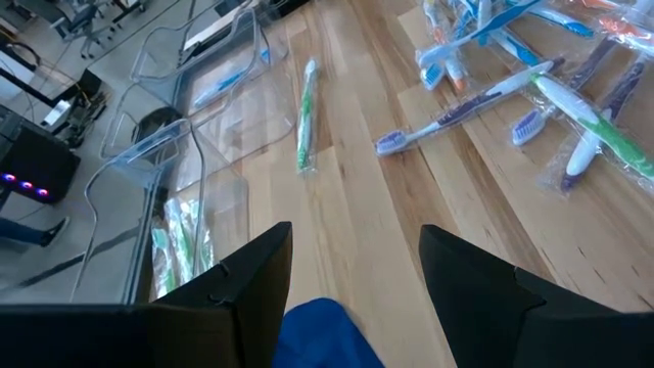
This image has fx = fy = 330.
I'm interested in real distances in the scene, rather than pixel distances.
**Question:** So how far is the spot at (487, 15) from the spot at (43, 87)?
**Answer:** 5116 mm

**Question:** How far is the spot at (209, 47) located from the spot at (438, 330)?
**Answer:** 696 mm

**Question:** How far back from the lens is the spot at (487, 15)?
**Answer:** 347 mm

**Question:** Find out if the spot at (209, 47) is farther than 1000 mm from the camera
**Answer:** nope

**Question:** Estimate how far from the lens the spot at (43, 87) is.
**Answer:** 3881 mm

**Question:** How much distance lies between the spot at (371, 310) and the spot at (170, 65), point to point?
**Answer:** 613 mm

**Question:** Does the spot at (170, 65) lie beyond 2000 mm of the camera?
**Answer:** nope

